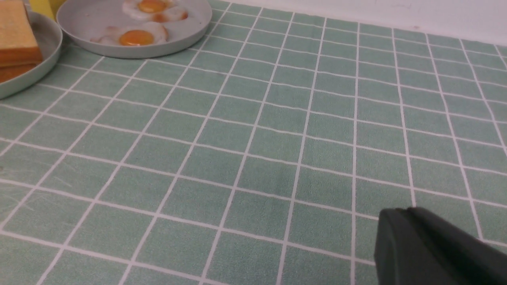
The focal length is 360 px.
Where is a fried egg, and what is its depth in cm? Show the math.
Position in the image: (164, 12)
Edges: (122, 11), (186, 11)
Apparent size = 186 - 122 = 64 px
True size: about 8.5 cm
Depth = focal length * true size / apparent size = 360 * 8.5 / 64 = 47.8 cm
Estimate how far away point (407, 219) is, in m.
0.100
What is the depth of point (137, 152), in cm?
31.1
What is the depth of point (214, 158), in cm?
31.4
